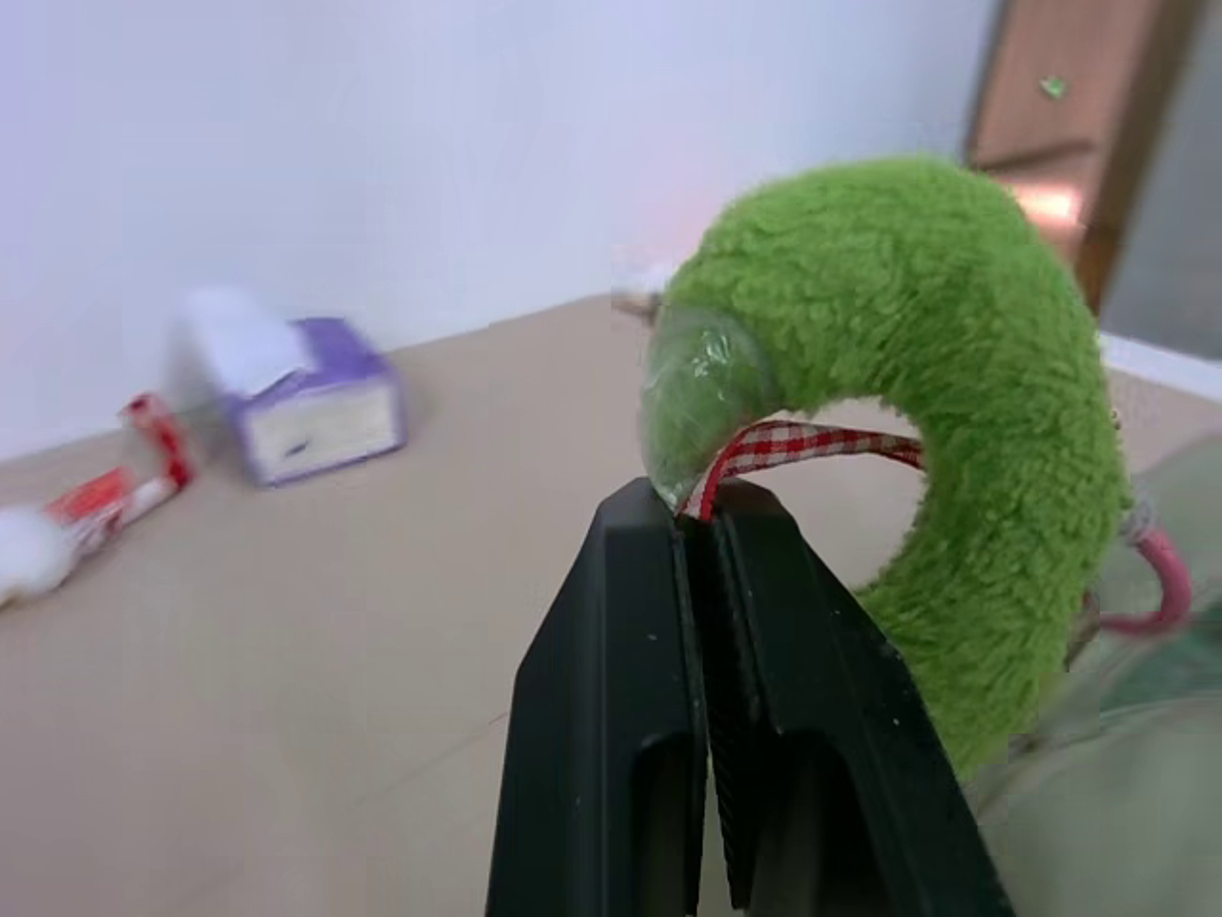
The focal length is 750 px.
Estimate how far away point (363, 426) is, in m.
0.48
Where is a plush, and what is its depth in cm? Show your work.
Position in the image: (898, 281)
Endpoints: (711, 225), (1087, 581)
Apparent size = sqrt((1087 - 711)^2 + (581 - 225)^2) = 518 px
Actual size ≈ 6.0 cm
Depth = focal length * actual size / apparent size = 750 * 6.0 / 518 = 8.7 cm
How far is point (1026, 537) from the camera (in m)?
0.09
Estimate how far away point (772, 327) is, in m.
0.08
